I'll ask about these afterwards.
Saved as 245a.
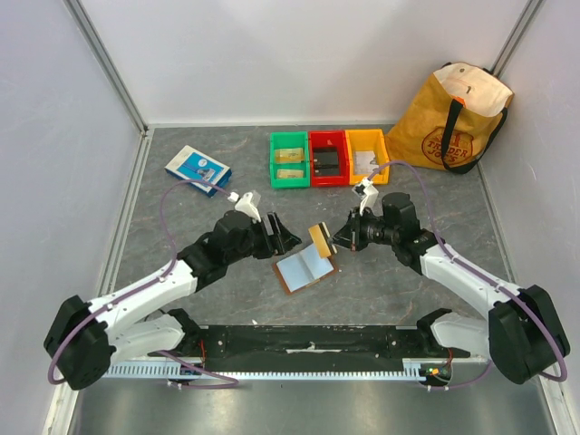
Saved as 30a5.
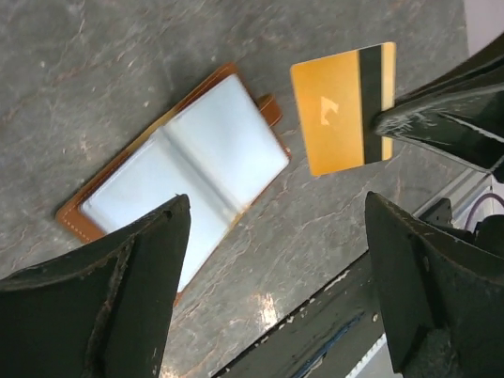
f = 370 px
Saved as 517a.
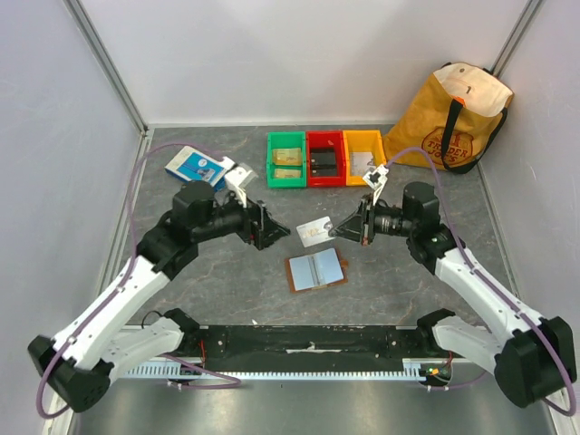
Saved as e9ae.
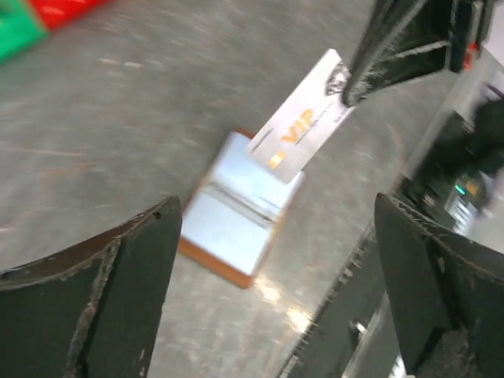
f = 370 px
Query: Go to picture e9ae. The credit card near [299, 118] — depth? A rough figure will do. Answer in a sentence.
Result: By my estimate, the credit card near [299, 118] is 235mm from the camera.
